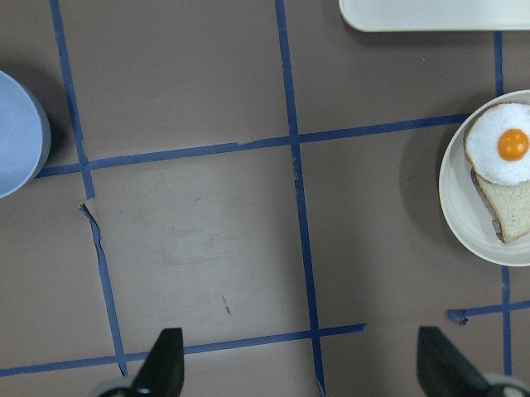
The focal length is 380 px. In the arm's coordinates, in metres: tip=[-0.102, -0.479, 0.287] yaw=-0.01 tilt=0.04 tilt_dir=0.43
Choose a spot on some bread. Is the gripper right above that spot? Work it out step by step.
Bread: pixel (507, 203)
Going straight down, the gripper lands at: (270, 224)
Gap right in the picture ~ 0.270 m
Gap up in the picture ~ 0.022 m
Picture right, in the arm's axes = (cos(yaw), sin(yaw)) = (cos(-0.01), sin(-0.01)) = (1.000, -0.010)
Picture up, in the arm's axes = (-sin(yaw), cos(yaw)) = (0.010, 1.000)
Move = gap right * picture right + gap up * picture up = 0.270 * (1.000, -0.010) + 0.022 * (0.010, 1.000) = (0.270, 0.019) m
Target = tip + move = (-0.102, -0.479) + (0.270, 0.019) = (0.168, -0.460) m
Length of the move = sqrt(0.270**2 + 0.019**2) = 0.271 m
Lined up (within 0.02 m)? 0.271 >= 0.02, so no
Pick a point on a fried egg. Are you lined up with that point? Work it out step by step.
Fried egg: pixel (498, 153)
Going straight down, the gripper lands at: (270, 224)
Gap right in the picture ~ 0.248 m
Gap up in the picture ~ 0.078 m
Picture right, in the arm's axes = (cos(yaw), sin(yaw)) = (cos(-0.01), sin(-0.01)) = (1.000, -0.010)
Picture up, in the arm's axes = (-sin(yaw), cos(yaw)) = (0.010, 1.000)
Move = gap right * picture right + gap up * picture up = 0.248 * (1.000, -0.010) + 0.078 * (0.010, 1.000) = (0.249, 0.076) m
Target = tip + move = (-0.102, -0.479) + (0.249, 0.076) = (0.147, -0.403) m
Length of the move = sqrt(0.249**2 + 0.076**2) = 0.260 m
Lined up (within 0.02 m)? 0.260 >= 0.02, so no
